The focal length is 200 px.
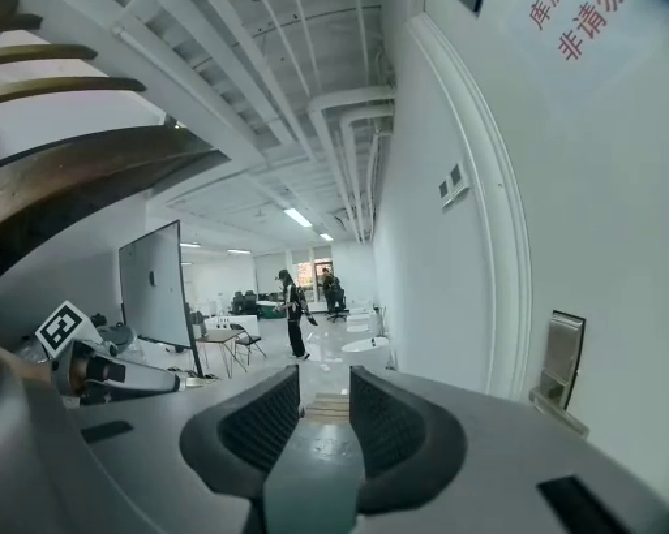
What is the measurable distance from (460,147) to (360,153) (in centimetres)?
161.4

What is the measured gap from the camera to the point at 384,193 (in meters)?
2.242

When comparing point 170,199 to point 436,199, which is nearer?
point 436,199

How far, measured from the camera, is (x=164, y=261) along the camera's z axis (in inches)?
44.53

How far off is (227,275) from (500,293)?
4.948m

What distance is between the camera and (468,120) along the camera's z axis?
0.368m

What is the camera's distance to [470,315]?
0.552 meters

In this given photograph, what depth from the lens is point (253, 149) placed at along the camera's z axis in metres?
1.451

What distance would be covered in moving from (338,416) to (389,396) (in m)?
2.030

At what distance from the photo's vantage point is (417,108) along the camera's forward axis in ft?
2.228

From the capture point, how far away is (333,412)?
1.658 m

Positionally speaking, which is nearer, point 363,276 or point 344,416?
point 344,416

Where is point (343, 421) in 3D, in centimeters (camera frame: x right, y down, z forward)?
(10.2, 138.4, 149.0)

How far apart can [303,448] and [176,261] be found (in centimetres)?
163.5

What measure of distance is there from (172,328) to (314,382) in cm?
204.2

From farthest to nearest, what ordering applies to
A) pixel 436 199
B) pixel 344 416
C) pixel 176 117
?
pixel 344 416
pixel 176 117
pixel 436 199

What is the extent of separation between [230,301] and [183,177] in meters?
3.459

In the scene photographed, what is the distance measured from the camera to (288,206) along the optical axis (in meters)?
2.861

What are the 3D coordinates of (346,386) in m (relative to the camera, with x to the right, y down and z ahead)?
(0.176, 1.602, 2.399)

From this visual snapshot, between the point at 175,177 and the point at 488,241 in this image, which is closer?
the point at 488,241

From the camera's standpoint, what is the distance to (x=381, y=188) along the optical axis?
7.696 feet

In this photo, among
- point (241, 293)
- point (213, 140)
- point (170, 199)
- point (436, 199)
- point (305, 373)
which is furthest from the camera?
point (241, 293)

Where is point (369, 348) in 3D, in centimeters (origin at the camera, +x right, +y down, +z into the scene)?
(49.3, 111.7, 257.2)
